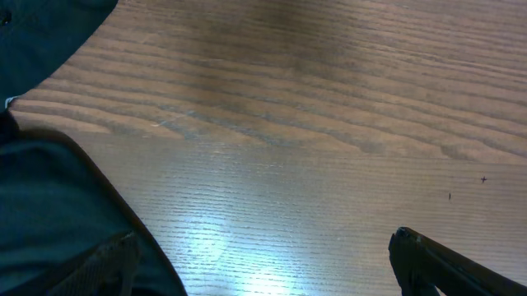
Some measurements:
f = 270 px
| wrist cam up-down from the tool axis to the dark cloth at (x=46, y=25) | up: 6.7 cm |
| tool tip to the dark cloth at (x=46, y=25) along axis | 15.6 cm |
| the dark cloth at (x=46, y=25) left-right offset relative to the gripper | left: 17.1 cm |
